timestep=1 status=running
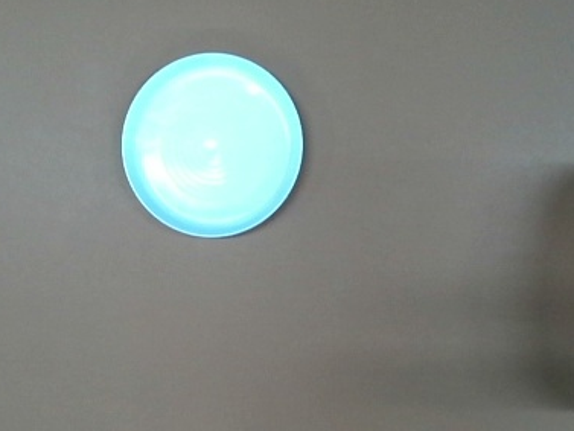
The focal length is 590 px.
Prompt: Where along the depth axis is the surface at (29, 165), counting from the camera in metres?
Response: I'd say 0.625 metres.

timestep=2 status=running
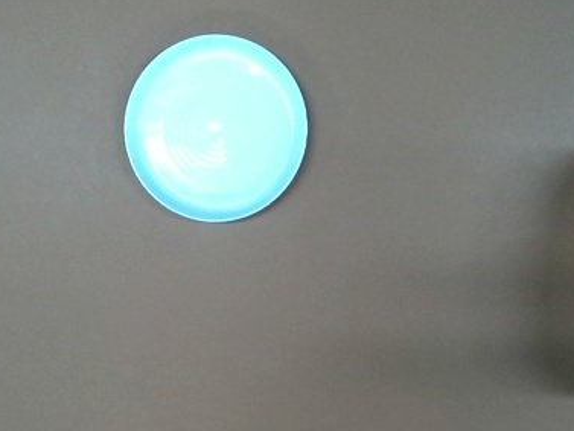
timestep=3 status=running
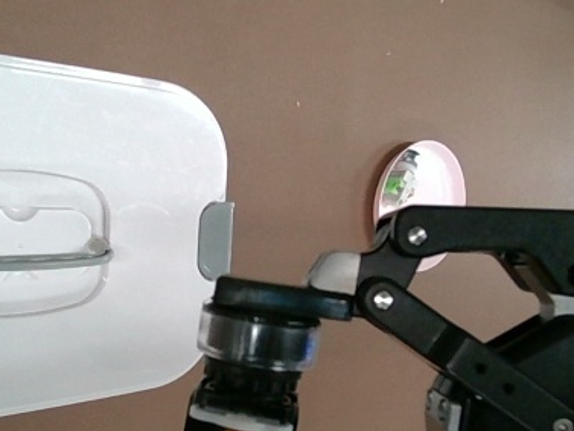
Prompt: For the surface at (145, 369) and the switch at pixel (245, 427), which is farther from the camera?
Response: The surface at (145, 369) is further away.

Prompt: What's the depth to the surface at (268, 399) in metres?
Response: The camera is 0.144 metres from the surface at (268, 399).

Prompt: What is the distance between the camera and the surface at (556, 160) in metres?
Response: Around 1.071 metres.

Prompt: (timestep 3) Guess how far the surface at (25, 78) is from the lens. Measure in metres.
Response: 0.377 metres.

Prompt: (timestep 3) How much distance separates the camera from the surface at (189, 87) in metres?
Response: Approximately 0.616 metres.

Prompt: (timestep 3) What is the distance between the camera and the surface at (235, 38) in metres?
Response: Roughly 0.646 metres.

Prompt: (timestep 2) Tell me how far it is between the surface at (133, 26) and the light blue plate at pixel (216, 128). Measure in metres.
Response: About 0.136 metres.

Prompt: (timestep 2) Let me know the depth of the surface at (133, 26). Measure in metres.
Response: 0.616 metres or so.

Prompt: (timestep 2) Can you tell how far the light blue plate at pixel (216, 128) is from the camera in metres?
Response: I'd estimate 0.612 metres.

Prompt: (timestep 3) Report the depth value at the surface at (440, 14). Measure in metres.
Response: Its depth is about 0.841 metres.

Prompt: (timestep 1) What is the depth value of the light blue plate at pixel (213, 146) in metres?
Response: I'd estimate 0.618 metres.

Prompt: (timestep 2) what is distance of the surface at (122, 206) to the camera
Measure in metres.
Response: The surface at (122, 206) sits about 0.620 metres away.

